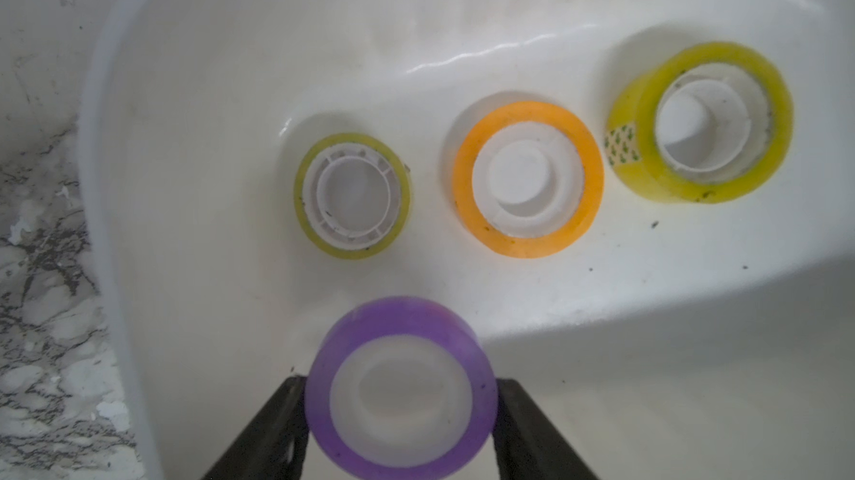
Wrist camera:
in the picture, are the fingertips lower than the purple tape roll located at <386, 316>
Yes.

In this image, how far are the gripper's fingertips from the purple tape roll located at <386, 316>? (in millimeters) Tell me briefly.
31 mm.

